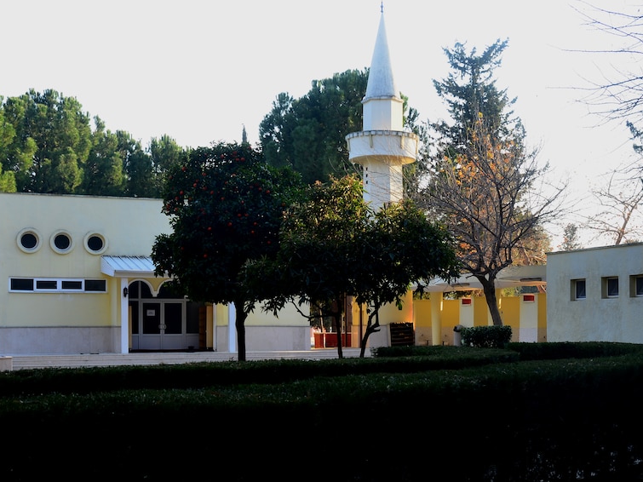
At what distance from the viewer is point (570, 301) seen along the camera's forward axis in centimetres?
2234

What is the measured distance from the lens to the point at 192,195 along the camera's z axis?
1777 cm

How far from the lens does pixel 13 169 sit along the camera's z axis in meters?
46.8

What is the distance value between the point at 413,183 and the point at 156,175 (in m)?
26.4

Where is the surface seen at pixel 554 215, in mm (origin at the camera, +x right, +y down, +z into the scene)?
(7195, -801, 26516)

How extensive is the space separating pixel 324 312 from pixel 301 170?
30.7 metres

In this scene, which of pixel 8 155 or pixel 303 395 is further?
pixel 8 155

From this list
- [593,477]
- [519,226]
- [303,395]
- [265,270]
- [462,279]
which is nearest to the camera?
[303,395]

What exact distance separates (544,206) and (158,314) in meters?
14.3

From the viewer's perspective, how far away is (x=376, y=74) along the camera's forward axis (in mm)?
32500

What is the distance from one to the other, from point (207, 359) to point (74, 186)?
1055 inches

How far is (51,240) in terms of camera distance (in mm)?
28788

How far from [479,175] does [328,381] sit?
19.7 meters

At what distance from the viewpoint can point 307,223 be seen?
14.6 metres

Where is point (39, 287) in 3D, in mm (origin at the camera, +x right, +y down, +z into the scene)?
(-9385, 1545, 28554)

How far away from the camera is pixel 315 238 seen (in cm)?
1390

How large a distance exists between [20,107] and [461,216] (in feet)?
109

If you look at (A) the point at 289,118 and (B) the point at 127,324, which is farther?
(A) the point at 289,118

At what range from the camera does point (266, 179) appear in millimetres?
17837

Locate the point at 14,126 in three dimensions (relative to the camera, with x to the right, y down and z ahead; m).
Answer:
(-17.49, -6.53, 48.91)

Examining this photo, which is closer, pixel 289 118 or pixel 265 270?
pixel 265 270

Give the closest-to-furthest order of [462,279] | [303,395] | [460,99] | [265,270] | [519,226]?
[303,395] → [265,270] → [519,226] → [462,279] → [460,99]

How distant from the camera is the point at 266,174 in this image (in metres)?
18.0
